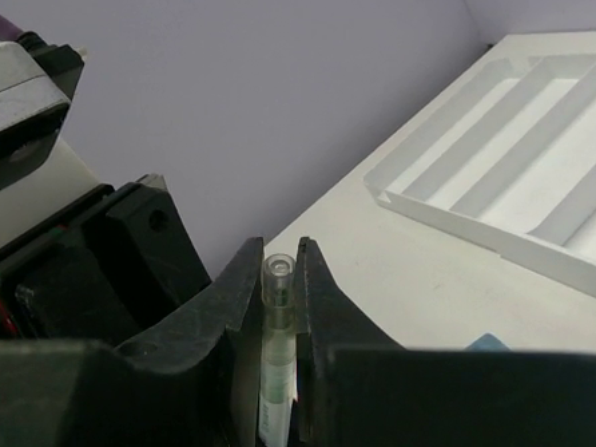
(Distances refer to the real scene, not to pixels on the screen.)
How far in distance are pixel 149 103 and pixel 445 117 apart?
0.39 metres

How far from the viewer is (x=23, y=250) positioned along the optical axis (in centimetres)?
15.8

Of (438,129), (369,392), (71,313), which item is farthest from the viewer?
(438,129)

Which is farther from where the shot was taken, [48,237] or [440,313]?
[440,313]

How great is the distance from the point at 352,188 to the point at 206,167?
0.670 ft

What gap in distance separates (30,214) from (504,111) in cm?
56.3

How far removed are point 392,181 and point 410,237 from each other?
0.13 metres

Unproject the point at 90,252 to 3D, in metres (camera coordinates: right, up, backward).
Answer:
(-0.067, -0.009, -0.169)

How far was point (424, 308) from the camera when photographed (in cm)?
47.4

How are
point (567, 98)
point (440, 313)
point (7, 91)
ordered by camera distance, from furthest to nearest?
point (567, 98) → point (440, 313) → point (7, 91)

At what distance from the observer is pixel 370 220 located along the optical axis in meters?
0.62

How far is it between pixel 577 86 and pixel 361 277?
1.011ft

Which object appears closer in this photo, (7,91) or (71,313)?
(7,91)

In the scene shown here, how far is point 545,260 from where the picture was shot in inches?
16.06

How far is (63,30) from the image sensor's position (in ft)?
1.99

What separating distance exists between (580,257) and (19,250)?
354mm

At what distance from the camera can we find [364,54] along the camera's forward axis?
2.574ft

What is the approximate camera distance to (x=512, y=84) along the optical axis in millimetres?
657

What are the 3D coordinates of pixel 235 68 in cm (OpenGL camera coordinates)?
(-8.5, 21.2, -70.7)

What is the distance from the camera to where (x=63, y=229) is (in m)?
0.17

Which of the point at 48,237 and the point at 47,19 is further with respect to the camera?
the point at 47,19

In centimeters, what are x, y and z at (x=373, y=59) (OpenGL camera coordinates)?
(11.7, 25.3, -79.4)

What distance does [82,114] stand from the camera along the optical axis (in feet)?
2.10
